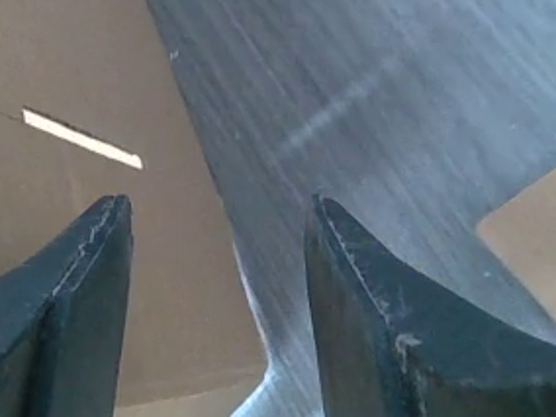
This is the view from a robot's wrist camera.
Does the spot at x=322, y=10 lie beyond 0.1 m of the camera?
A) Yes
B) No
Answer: A
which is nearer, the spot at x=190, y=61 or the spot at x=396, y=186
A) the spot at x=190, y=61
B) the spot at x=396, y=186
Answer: B
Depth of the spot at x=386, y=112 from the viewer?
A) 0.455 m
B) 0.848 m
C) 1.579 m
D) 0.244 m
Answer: D
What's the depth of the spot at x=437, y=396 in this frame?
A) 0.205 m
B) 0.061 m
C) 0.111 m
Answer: B
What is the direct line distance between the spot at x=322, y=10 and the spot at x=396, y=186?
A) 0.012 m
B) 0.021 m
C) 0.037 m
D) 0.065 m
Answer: D
